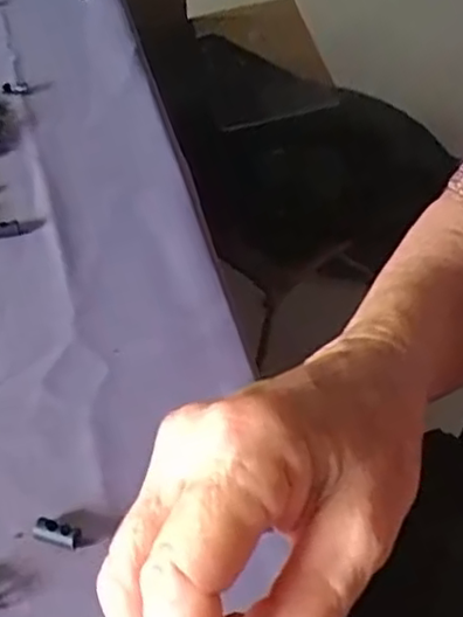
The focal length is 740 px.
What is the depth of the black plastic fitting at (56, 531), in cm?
29.6
